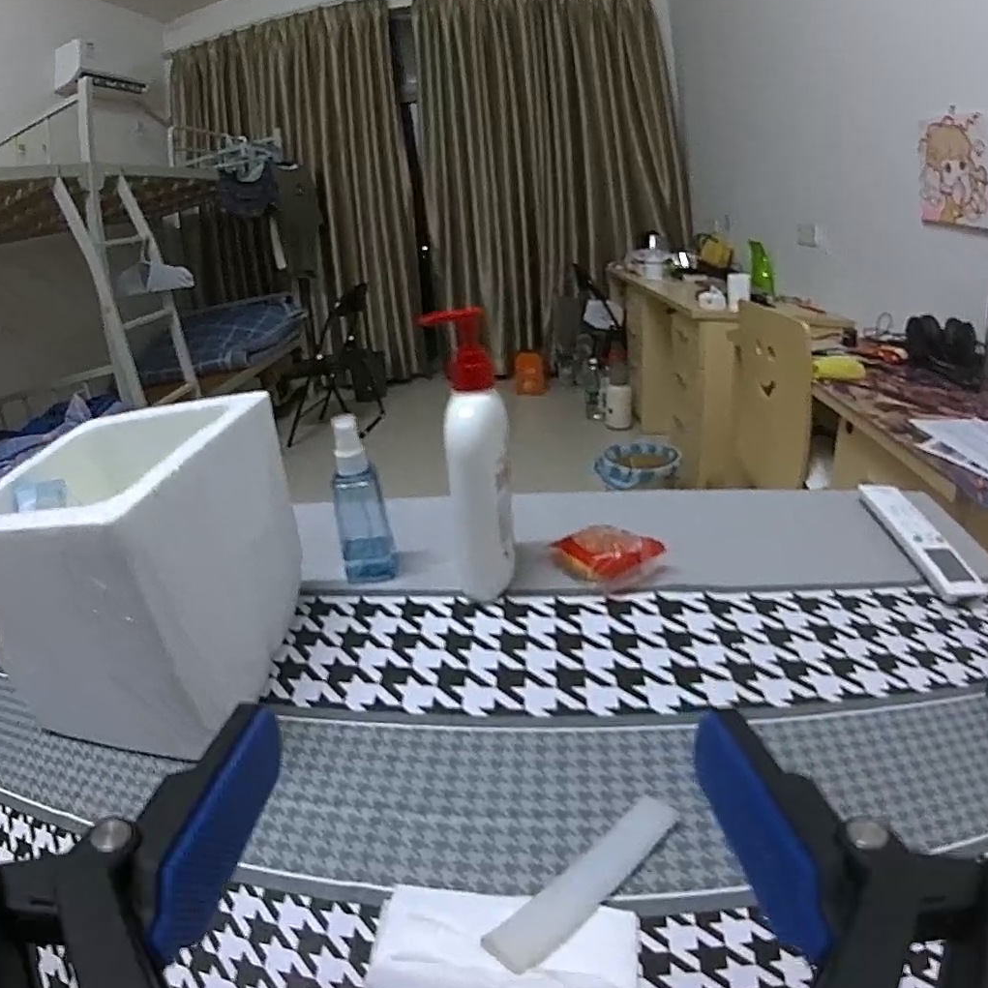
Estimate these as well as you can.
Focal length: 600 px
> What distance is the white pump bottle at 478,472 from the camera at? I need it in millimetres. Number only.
372
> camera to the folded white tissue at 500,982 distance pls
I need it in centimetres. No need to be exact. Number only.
19
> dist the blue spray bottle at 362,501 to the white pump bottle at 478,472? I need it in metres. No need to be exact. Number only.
0.10
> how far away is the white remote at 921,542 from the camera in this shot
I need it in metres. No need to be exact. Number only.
0.41
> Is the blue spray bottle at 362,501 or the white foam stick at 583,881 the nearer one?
white foam stick
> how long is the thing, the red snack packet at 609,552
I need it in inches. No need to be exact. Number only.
3
